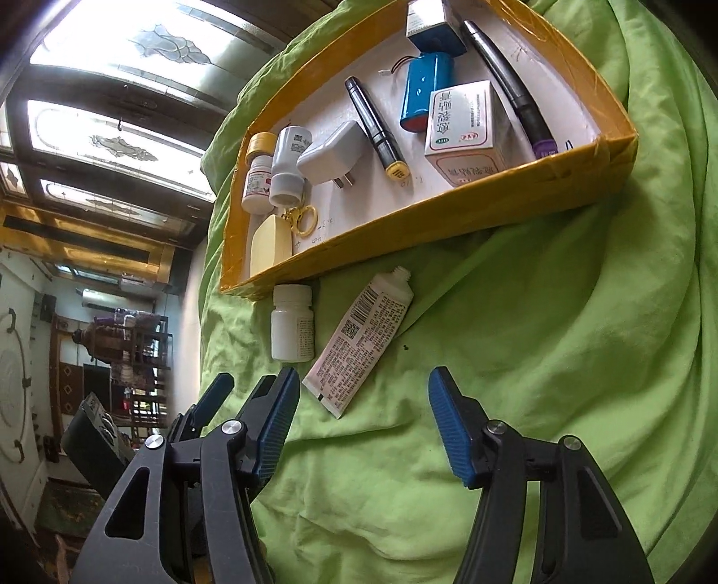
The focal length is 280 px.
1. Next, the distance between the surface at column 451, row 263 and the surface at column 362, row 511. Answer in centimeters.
15.4 cm
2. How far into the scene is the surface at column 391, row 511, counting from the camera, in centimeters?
12.3 cm
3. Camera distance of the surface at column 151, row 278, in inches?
88.7 in
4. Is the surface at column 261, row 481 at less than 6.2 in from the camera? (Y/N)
Y
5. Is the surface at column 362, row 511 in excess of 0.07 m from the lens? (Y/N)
Y
